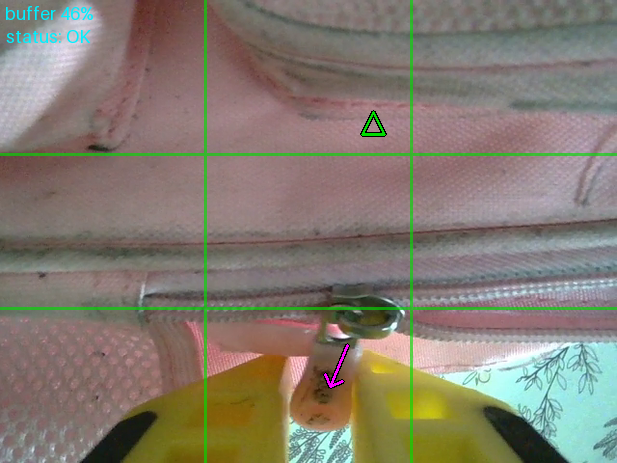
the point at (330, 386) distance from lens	8.2 centimeters
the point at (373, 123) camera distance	8.0 centimeters
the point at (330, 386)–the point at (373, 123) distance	5.8 centimeters
